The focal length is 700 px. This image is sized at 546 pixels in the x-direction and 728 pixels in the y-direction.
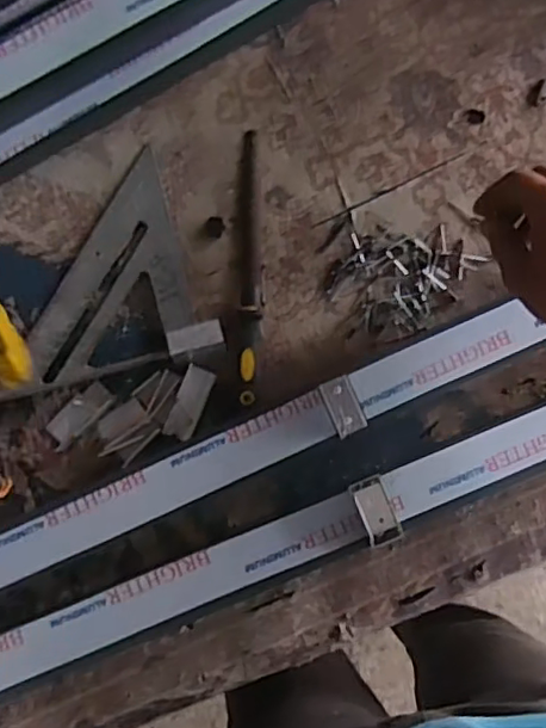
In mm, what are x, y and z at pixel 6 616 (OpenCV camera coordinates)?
(-218, 207, 582)

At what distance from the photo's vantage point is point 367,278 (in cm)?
57.8

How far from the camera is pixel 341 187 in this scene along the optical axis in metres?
0.584

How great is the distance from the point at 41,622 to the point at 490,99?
0.561 m

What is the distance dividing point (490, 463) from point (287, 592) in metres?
0.192

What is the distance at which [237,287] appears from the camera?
1.911 feet

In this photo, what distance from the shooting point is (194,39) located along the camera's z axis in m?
0.572

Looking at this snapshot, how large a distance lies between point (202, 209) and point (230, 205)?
2.4cm

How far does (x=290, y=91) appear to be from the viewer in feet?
1.942

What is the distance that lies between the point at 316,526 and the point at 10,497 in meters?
0.249

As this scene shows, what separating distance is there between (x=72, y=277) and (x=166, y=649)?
12.34 inches

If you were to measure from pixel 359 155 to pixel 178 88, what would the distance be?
16.5cm

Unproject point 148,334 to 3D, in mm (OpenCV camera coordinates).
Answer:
(-102, -24, 576)

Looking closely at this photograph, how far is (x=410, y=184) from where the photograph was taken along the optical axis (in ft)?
1.906

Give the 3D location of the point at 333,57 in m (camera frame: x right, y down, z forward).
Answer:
(0.052, -0.262, 0.593)

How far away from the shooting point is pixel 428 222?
0.578 m

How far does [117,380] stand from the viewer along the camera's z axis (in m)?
0.579

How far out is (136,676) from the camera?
1.867 ft
